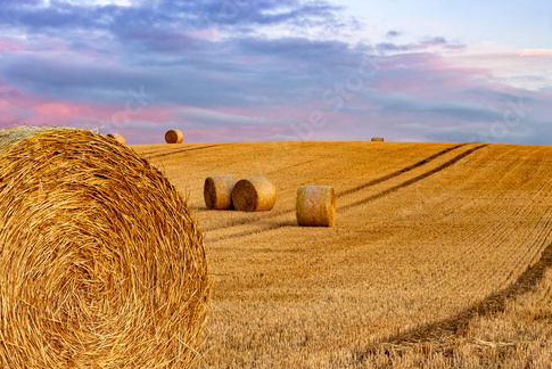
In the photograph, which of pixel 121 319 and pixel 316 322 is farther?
pixel 316 322

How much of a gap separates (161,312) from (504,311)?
246 inches

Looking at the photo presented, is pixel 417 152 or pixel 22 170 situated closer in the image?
pixel 22 170

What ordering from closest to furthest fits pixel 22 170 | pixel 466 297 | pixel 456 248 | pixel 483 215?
1. pixel 22 170
2. pixel 466 297
3. pixel 456 248
4. pixel 483 215

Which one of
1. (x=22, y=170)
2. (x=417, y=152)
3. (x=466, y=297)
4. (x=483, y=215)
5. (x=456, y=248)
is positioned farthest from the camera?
(x=417, y=152)

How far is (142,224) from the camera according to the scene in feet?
19.3

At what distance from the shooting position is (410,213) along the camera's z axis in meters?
25.4

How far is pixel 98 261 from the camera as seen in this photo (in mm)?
5653

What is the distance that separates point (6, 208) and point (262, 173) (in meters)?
29.7

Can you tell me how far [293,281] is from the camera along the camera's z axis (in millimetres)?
13226

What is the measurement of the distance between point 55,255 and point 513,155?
39.4m

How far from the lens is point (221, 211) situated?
86.0ft

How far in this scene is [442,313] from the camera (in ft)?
34.9

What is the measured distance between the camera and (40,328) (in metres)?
5.36

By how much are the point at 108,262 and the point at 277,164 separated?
1275 inches

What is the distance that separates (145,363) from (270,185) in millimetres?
20361

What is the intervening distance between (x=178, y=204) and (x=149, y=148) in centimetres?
3915

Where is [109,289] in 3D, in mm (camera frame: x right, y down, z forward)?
(-1137, 722, 5711)

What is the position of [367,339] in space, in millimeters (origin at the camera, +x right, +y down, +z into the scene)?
(907, 1567, 8721)

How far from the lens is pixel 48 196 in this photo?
539 cm

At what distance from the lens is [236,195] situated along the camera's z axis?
2606 cm

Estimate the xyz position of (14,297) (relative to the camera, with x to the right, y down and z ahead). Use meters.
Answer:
(-1.66, 0.72, 5.23)

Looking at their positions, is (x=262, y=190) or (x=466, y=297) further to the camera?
(x=262, y=190)
